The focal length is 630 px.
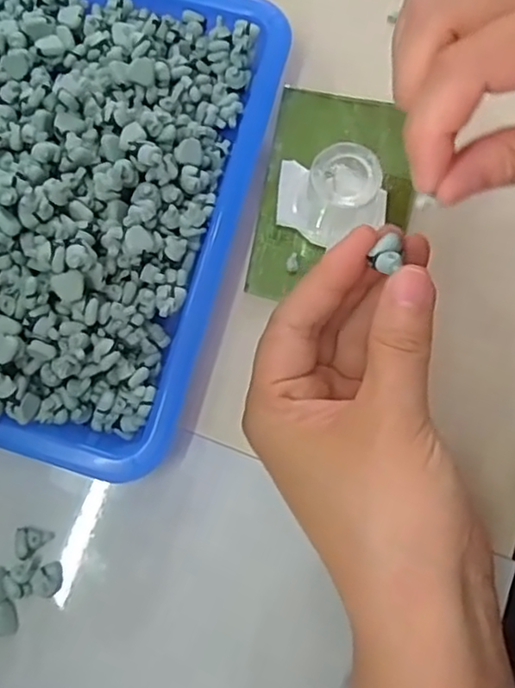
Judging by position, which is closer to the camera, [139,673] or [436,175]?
[436,175]

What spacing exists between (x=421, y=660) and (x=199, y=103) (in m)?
0.225

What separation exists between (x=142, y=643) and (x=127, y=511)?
0.166 ft

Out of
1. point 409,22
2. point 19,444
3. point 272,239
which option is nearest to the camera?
point 409,22

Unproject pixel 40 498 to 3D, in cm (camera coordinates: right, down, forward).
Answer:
(-9.5, 6.6, 27.5)

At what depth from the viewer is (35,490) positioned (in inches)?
10.86

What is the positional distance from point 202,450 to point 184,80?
16.1cm

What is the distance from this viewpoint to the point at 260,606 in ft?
0.854

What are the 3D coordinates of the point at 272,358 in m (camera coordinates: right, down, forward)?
(0.004, 0.004, 0.206)

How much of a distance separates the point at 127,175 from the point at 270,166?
6.9cm

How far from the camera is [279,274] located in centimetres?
27.6

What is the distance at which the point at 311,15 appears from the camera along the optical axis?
0.998ft

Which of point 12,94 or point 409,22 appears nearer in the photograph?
point 409,22

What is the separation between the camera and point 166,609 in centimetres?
26.1

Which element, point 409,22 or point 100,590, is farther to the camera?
point 100,590

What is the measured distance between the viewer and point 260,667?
260 mm

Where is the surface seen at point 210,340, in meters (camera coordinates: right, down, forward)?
(-0.021, -0.002, 0.275)

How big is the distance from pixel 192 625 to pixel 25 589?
68 mm

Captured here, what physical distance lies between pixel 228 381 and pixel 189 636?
0.335 ft

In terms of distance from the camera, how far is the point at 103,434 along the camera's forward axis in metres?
0.257

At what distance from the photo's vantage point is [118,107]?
252 millimetres

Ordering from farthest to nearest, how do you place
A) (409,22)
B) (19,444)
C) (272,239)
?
1. (272,239)
2. (19,444)
3. (409,22)

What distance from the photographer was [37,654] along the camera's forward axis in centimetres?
25.4
